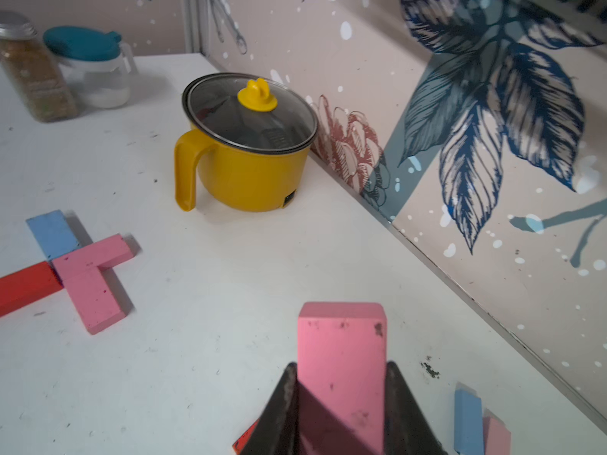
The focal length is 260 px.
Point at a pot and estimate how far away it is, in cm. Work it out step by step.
Location: (244, 146)
Endpoints: (177, 141), (311, 142)
Size in pixels = √((311 - 177)² + (142 - 141)²) = 134 px
True size ≈ 15.5 cm
Distance = focal length · true size / size in pixels = 260 · 15.5 / 134 = 30.1 cm
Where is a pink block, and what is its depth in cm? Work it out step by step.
Location: (342, 330)
Endpoints: (298, 382), (384, 382)
Size in pixels = 384 - 298 = 86 px
True size ≈ 2.8 cm
Distance = focal length · true size / size in pixels = 260 · 2.8 / 86 = 8.5 cm
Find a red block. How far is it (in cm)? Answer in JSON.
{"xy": [39, 279], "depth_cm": 25.6}
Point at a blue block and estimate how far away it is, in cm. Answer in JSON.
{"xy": [57, 241], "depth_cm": 28.0}
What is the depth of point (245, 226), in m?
0.384
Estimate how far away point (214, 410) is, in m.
0.252
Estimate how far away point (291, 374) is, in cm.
8.6
